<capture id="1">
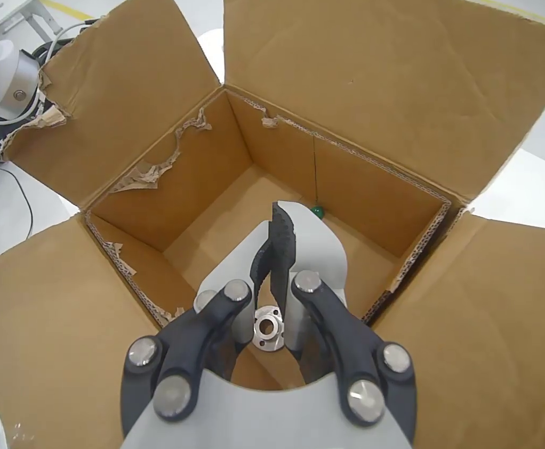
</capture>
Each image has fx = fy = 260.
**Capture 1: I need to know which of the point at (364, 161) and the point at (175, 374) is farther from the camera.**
point at (364, 161)

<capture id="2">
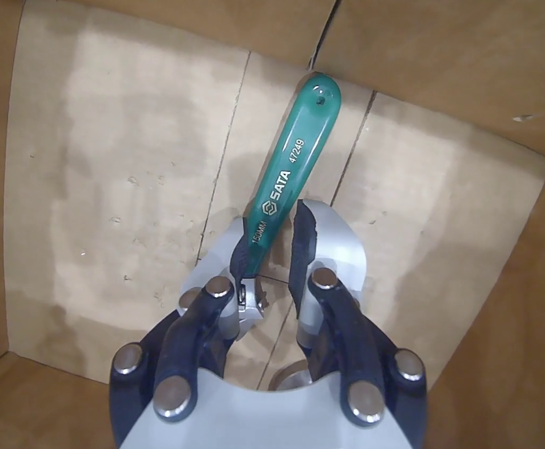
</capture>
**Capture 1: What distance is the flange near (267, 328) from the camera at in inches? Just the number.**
12.9

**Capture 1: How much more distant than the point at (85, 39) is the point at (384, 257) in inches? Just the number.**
5.0

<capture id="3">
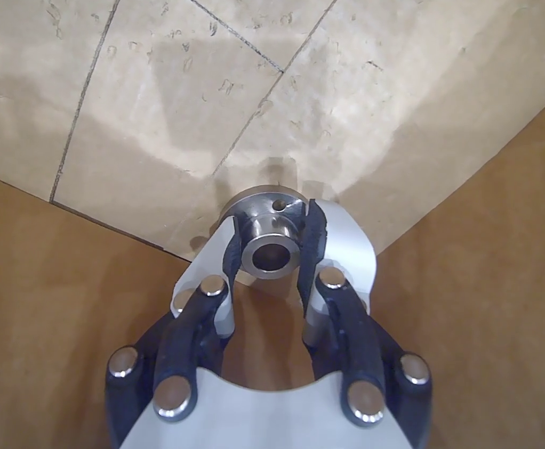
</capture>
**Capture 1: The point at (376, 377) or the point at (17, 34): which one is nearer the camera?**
point at (376, 377)

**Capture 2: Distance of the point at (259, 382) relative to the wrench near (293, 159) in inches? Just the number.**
5.7

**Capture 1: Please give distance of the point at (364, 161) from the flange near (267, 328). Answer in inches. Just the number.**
9.2

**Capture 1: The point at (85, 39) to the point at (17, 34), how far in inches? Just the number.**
145.5

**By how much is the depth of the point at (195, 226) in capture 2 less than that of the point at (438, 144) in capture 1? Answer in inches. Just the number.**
1.9

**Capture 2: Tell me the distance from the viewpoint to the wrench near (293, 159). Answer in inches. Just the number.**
4.7

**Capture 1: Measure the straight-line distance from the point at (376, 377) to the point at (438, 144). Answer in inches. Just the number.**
7.4

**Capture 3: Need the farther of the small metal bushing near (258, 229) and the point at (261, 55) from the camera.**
small metal bushing near (258, 229)

